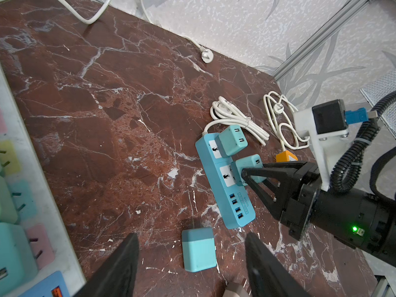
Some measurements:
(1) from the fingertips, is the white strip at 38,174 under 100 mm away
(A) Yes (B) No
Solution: (B) No
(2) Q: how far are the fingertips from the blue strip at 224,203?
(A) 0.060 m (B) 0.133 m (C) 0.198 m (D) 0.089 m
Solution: (C) 0.198 m
